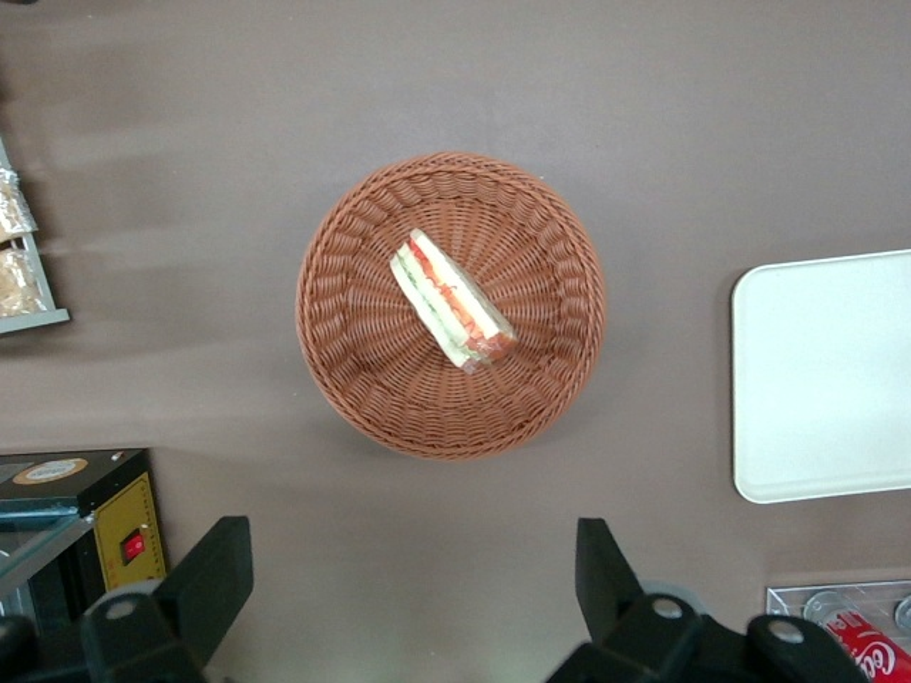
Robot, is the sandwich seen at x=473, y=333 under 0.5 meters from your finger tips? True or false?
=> true
